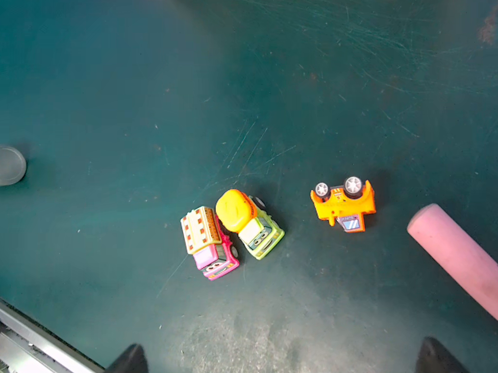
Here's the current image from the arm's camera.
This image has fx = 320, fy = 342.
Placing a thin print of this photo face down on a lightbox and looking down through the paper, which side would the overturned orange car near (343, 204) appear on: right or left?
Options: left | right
left
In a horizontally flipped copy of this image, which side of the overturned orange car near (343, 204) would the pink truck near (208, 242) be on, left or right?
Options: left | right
right
